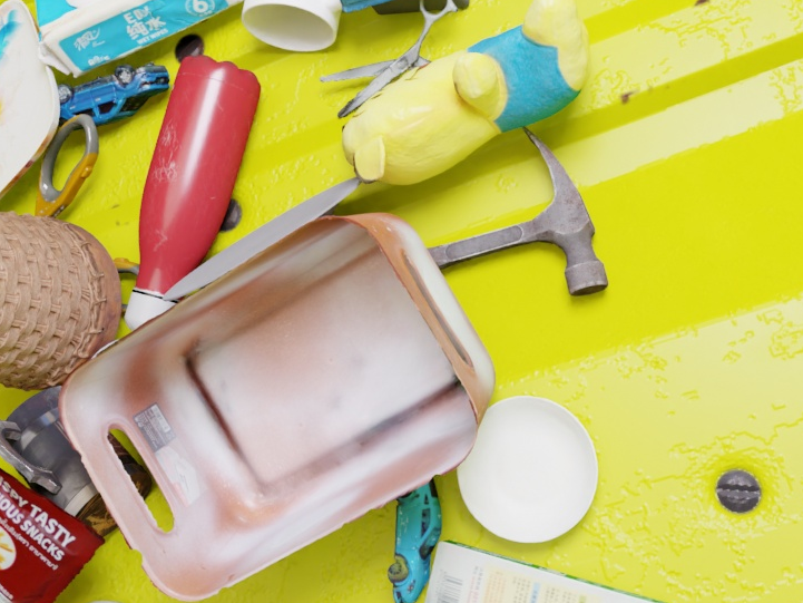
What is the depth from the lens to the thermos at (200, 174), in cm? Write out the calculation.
Edges: (212, 59), (135, 328)
Real size parallel to the image plane ≈ 23.7 cm
Size in the image = √((212 - 135)² + (328 - 59)²) = 280 px
Focal length ≈ 1020 px
Depth = focal length × real size / size in the image = 1020 × 23.7 / 280 = 86.3 cm
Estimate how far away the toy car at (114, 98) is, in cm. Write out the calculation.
Edges: (60, 112), (169, 76)
Real size parallel to the image plane ≈ 10.5 cm
Size in the image = √((169 - 60)² + (112 - 76)²) = 115 px
Depth = focal length × real size / size in the image = 1020 × 10.5 / 115 = 93.1 cm
